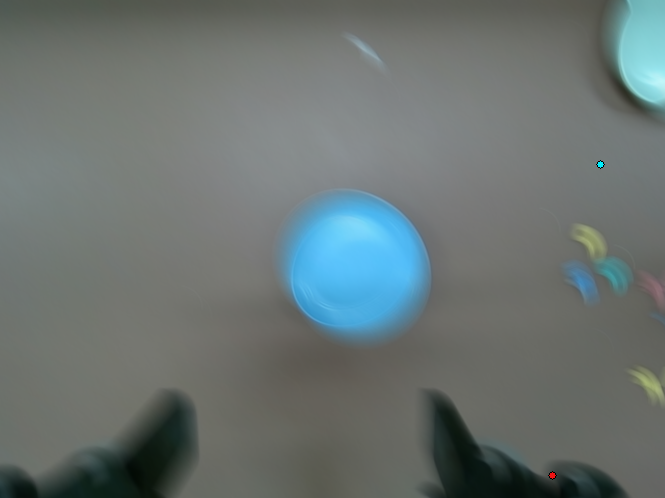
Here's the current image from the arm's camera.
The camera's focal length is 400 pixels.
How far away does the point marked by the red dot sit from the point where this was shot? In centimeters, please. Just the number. 61.9
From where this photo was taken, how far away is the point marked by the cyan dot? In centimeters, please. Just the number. 57.1
